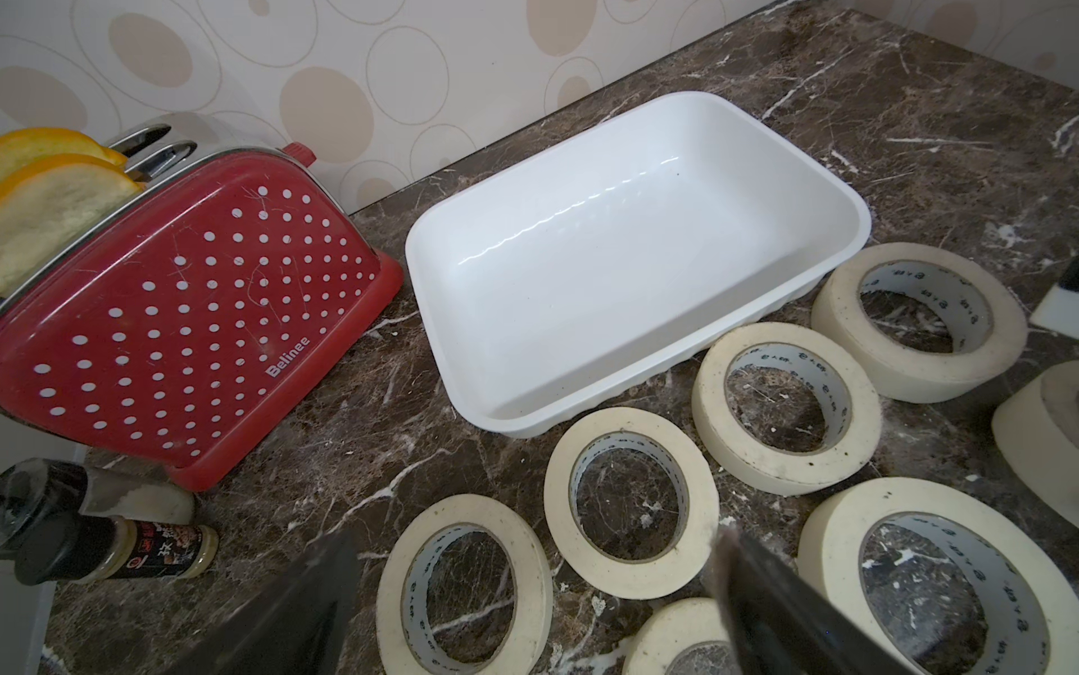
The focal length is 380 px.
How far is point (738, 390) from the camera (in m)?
0.313
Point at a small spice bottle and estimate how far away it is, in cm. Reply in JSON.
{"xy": [87, 556], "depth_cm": 25.3}
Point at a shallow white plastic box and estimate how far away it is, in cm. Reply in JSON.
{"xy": [635, 242], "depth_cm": 40.0}
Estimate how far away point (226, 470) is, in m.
0.349
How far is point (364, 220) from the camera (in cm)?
51.6
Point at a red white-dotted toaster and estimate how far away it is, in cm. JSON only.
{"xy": [189, 317], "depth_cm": 28.0}
